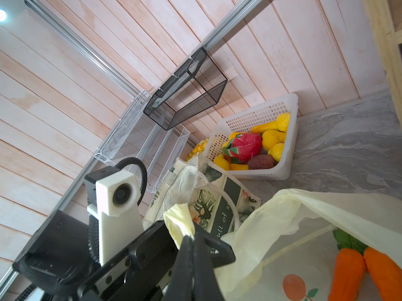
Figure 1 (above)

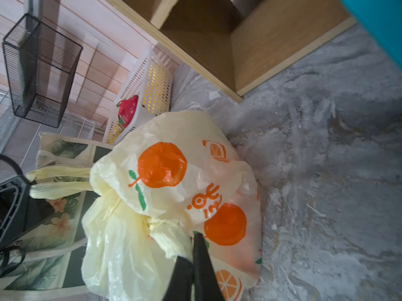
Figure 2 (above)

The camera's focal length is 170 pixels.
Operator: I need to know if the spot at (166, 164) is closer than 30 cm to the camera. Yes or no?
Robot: Yes.
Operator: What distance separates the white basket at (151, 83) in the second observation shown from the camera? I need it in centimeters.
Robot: 42
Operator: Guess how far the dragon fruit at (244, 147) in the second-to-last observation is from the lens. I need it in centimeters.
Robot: 57
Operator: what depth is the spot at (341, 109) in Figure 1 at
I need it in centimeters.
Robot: 51
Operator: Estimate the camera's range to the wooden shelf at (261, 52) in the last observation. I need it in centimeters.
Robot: 25
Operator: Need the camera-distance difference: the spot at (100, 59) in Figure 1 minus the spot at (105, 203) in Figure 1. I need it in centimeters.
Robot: 59
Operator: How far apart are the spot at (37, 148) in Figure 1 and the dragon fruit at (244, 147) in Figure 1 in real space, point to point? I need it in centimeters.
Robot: 74
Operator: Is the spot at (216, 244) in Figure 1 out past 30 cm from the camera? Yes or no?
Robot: No.
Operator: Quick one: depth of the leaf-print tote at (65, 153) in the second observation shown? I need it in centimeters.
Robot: 35
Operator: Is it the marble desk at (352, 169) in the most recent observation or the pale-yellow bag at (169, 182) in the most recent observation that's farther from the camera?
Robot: marble desk
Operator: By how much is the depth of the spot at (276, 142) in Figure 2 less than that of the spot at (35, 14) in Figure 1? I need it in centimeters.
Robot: 40
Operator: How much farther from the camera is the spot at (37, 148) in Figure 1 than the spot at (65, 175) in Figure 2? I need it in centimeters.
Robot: 37
